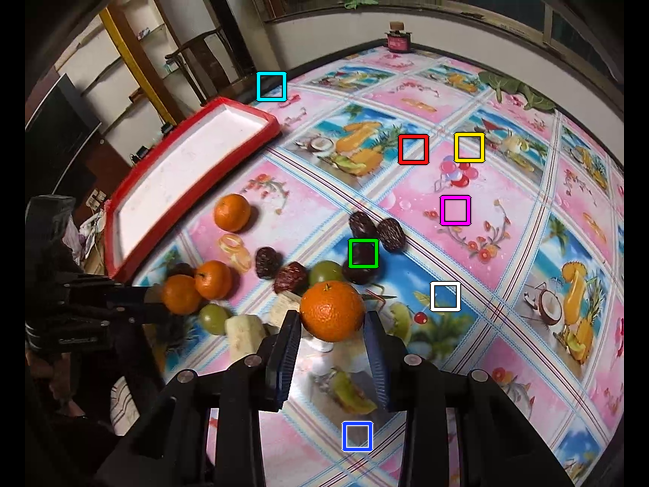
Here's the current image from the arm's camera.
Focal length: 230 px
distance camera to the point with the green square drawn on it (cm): 15.4
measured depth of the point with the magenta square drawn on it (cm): 17.9
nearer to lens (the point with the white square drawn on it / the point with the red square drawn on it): point with the white square drawn on it
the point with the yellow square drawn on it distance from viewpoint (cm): 20.6
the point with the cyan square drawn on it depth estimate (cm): 36.6
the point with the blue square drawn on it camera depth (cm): 12.2
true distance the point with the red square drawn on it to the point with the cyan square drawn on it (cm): 34.7
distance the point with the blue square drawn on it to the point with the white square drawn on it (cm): 11.9
